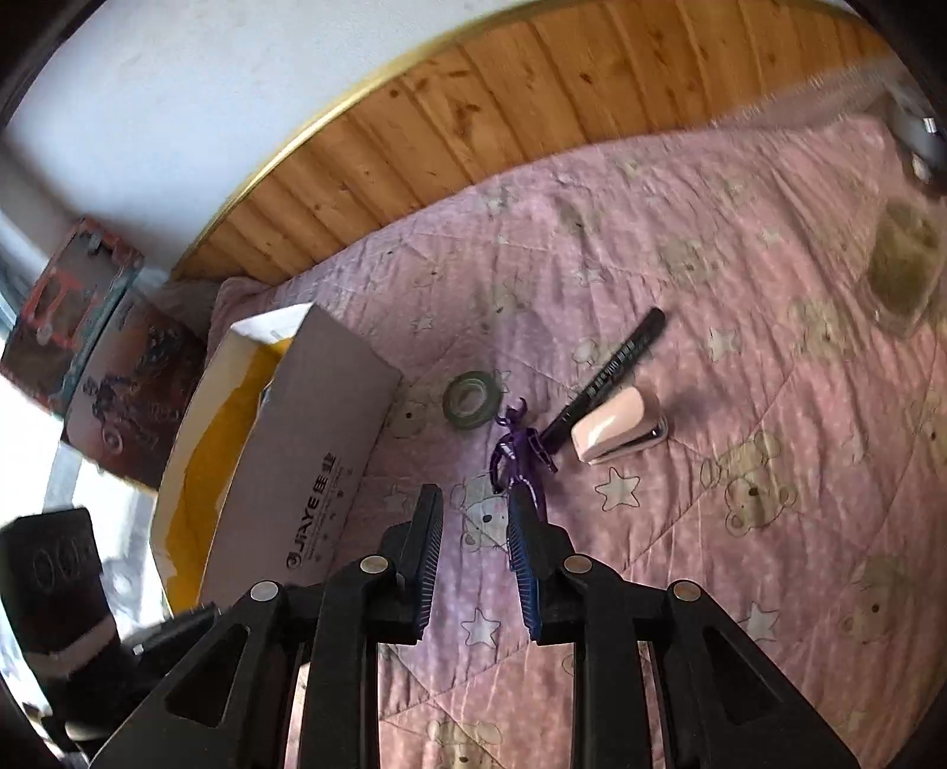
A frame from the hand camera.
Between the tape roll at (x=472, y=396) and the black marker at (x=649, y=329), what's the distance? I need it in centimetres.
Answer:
14.7 centimetres
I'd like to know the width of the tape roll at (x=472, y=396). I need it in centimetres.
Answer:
5.0 centimetres
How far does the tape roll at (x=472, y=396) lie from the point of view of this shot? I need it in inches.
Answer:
11.5 inches
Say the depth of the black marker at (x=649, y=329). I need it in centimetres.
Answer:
23.5 centimetres
